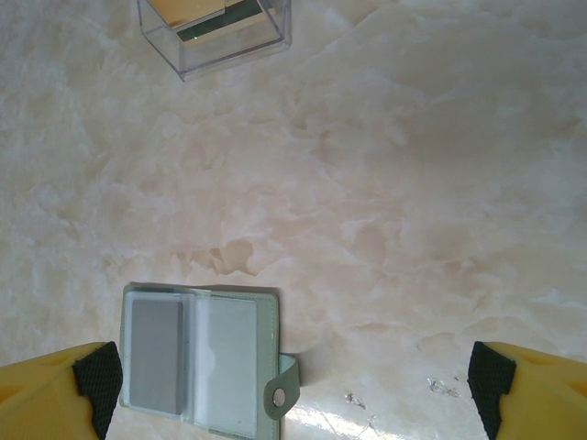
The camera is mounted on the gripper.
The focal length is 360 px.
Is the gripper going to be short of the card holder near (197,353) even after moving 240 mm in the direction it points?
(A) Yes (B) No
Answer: B
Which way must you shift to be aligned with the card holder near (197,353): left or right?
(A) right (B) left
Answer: B
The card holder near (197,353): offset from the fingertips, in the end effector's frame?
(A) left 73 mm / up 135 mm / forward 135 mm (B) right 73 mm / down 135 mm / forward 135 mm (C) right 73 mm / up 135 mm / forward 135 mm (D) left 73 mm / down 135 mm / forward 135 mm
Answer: D
